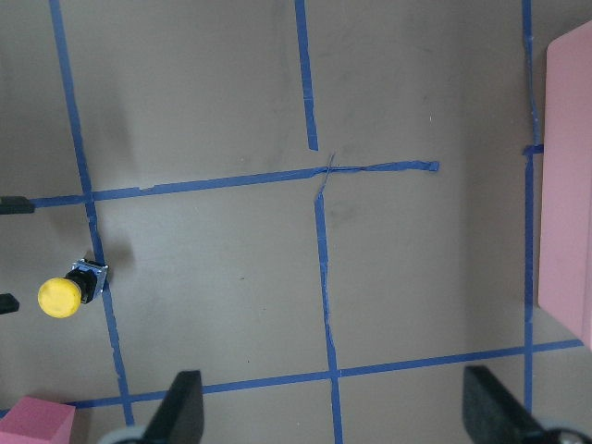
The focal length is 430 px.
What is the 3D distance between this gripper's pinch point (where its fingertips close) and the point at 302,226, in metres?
0.315

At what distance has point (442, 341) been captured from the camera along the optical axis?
50.2 centimetres

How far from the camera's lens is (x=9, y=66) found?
0.428 meters

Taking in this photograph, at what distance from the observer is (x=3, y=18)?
42.0 cm

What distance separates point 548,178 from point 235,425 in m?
0.452

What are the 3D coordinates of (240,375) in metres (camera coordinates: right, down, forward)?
(-0.066, 0.175, 0.496)

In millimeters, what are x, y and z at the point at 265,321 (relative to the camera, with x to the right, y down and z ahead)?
(-36, 111, 487)

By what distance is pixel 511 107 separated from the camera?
461 millimetres

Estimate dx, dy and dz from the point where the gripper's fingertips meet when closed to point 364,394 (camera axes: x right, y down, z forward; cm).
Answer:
(6.8, 14.5, 34.8)

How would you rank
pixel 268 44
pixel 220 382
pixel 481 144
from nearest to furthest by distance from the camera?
pixel 268 44 < pixel 481 144 < pixel 220 382

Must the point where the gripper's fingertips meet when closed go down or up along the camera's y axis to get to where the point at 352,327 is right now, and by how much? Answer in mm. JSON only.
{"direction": "down", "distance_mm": 62}

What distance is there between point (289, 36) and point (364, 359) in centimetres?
36.5

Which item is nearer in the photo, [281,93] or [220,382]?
[281,93]

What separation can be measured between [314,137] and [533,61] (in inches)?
9.68

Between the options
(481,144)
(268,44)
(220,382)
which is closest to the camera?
(268,44)

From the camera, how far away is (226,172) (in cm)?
45.7

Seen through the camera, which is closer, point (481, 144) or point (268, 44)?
point (268, 44)

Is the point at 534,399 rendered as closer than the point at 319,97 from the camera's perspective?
No

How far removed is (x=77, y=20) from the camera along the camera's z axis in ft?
1.391

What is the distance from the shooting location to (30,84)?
1.417 ft

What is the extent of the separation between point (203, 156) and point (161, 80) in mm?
86

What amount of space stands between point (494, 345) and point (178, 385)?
469 millimetres

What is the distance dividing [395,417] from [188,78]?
17.80 inches

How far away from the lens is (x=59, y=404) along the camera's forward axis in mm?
491

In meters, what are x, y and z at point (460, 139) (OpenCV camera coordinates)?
(0.176, -0.091, 0.463)

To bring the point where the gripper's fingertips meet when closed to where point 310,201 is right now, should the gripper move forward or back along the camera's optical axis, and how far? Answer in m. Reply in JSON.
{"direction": "forward", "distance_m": 0.306}

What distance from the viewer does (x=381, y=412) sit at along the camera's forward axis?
513 mm
